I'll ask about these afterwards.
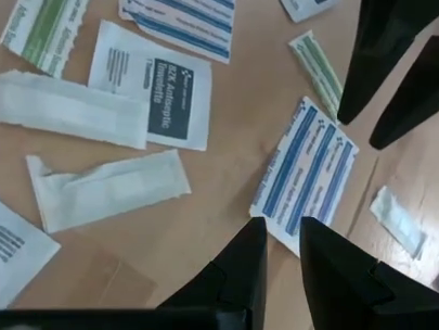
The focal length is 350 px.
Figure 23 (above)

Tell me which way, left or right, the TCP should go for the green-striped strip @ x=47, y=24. left
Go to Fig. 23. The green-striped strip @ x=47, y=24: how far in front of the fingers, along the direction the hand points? around 6.0 centimetres
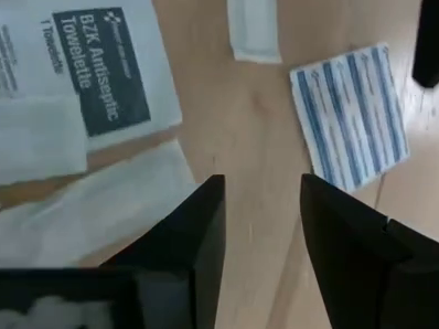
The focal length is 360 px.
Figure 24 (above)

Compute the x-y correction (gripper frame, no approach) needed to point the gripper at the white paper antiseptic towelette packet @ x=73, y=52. left by 5.8 centimetres, up by 4.1 centimetres
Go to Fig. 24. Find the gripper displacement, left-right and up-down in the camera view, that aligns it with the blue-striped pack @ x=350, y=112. right by 4.0 centimetres, up by 0.7 centimetres
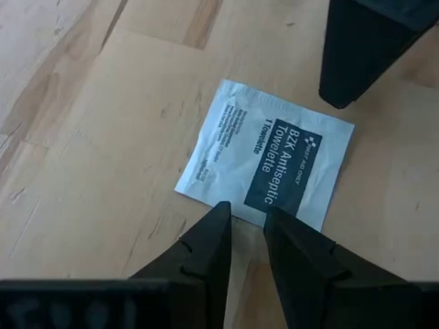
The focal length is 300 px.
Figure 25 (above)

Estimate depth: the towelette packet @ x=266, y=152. around 10.7 centimetres
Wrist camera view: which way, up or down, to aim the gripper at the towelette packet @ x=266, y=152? up
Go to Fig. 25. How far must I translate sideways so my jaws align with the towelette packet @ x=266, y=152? right by 0.6 centimetres
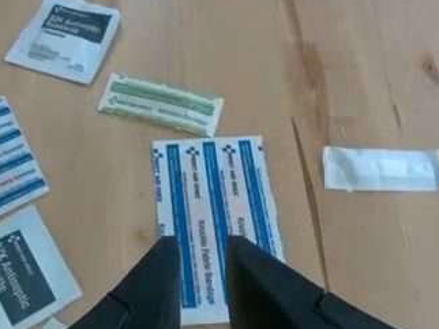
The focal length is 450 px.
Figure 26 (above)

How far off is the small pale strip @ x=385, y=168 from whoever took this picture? around 21.4 centimetres
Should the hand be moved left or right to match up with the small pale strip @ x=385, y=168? right
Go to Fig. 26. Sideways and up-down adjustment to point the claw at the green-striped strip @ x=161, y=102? left by 1.5 centimetres, up by 1.4 centimetres
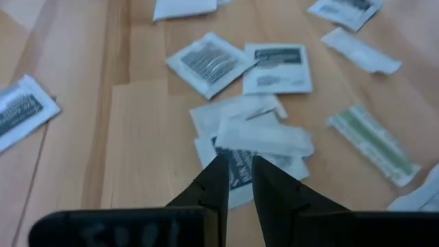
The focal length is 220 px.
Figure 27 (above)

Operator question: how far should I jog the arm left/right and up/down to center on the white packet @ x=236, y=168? left by 0.1 centimetres, down by 1.4 centimetres
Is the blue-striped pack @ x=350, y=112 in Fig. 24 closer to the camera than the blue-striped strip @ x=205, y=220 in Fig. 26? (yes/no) yes
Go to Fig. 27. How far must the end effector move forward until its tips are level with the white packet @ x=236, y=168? around 2.0 centimetres
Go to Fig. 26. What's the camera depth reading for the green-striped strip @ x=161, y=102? around 22.8 centimetres
